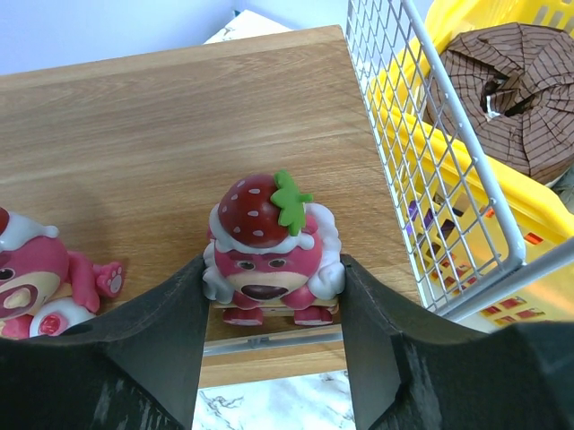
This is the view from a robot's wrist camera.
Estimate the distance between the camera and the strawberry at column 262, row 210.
10.0 centimeters
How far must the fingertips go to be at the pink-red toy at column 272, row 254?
4.1 centimeters
